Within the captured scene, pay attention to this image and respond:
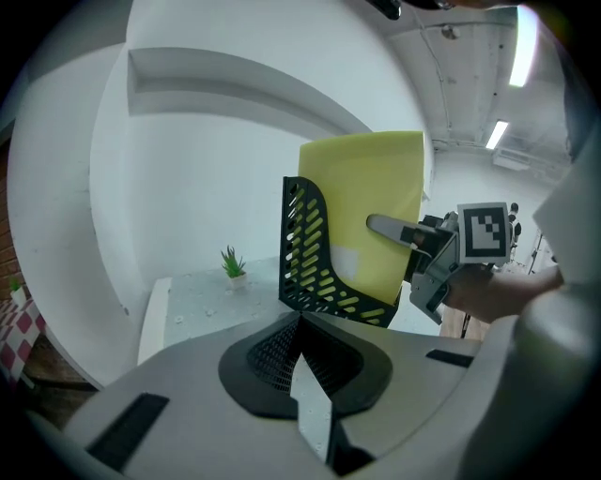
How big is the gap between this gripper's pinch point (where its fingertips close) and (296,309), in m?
0.254

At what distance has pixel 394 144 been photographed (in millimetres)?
166

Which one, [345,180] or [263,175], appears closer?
[345,180]

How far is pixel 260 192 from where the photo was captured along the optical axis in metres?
0.566

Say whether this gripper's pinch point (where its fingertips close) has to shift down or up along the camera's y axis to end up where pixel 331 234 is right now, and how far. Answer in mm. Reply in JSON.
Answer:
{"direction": "up", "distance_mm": 65}

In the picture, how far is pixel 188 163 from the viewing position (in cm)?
37.2

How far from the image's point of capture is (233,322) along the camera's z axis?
0.908 feet

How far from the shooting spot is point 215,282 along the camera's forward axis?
40.8 centimetres

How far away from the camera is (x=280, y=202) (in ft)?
2.090

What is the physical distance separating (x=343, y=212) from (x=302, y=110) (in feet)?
2.241

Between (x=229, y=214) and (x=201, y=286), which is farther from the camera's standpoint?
(x=229, y=214)

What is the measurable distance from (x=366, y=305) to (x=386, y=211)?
0.160 m

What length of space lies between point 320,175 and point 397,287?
0.766 ft

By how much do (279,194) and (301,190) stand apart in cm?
39.0

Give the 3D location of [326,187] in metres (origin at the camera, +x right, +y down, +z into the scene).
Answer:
(0.047, -0.099, 0.246)

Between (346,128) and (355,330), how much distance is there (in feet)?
3.321

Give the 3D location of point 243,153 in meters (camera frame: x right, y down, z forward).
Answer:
(-0.221, -0.342, 0.476)

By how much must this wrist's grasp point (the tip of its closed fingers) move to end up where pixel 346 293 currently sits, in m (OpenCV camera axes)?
(0.075, 0.044, 0.135)

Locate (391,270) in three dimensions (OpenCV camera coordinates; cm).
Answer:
(14.0, 4.5, 19.6)

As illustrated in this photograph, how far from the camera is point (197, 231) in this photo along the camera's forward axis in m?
0.453

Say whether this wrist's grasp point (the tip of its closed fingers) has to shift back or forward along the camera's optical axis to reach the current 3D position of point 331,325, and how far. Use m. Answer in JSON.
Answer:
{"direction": "back", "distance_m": 0.030}

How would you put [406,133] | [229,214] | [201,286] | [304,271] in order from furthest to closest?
[229,214] → [201,286] → [304,271] → [406,133]

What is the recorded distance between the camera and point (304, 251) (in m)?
0.290

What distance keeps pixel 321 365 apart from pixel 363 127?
3.328ft

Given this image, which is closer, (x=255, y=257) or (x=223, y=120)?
(x=223, y=120)

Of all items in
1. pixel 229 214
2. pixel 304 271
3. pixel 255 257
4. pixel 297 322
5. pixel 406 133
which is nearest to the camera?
pixel 297 322

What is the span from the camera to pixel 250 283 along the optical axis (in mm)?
430
